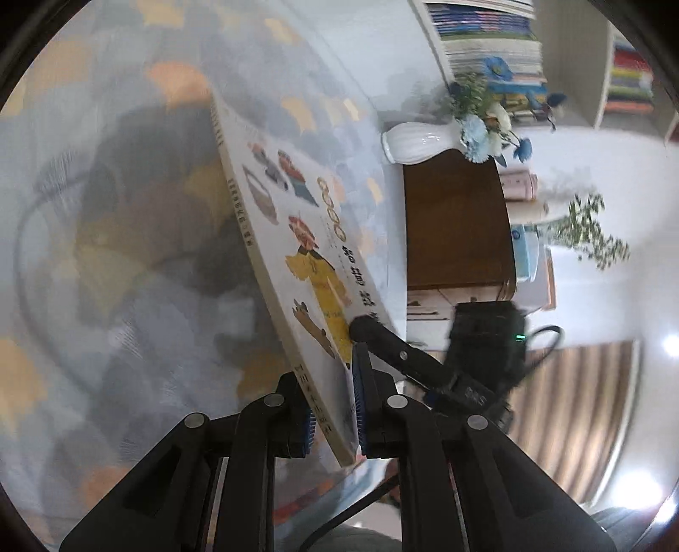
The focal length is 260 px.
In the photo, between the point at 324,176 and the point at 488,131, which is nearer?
the point at 324,176

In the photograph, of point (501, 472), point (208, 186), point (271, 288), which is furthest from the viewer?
point (208, 186)

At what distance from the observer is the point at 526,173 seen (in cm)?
57.2

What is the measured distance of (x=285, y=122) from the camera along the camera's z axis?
0.22 meters

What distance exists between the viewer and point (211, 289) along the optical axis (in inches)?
5.95

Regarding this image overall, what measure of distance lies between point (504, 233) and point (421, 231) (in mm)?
188

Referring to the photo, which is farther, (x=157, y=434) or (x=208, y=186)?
(x=208, y=186)

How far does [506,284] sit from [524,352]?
1.074ft

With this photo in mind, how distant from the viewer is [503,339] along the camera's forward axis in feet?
0.60

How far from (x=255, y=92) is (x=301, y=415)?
24.7cm

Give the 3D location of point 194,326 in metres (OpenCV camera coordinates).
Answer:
(-0.085, 0.025, 0.138)

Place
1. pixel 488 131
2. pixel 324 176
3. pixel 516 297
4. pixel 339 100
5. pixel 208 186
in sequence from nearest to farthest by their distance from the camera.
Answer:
pixel 208 186, pixel 324 176, pixel 339 100, pixel 488 131, pixel 516 297

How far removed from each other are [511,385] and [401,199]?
1.548 feet

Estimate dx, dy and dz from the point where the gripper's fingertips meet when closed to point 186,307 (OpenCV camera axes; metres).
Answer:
(-0.088, -0.021, 0.004)

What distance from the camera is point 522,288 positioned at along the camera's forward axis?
3.201 feet

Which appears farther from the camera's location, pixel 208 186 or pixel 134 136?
pixel 208 186

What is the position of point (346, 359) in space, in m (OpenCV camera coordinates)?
(0.005, 0.040, 0.134)

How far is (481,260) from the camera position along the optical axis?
471 mm

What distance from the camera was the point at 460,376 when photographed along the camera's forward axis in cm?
13.5

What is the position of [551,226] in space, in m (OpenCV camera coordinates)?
(0.726, -0.195, 0.646)

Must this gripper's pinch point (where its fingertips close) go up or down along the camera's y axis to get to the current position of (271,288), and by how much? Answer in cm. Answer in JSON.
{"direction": "up", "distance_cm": 3.3}

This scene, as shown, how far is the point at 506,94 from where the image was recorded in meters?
0.35

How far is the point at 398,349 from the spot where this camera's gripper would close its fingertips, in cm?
4.7

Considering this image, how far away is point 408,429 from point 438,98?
590 mm

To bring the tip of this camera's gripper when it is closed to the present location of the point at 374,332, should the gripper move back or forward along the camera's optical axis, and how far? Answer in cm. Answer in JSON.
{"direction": "forward", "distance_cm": 2.9}

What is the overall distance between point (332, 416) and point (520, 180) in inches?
32.07

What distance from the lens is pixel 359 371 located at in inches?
3.80
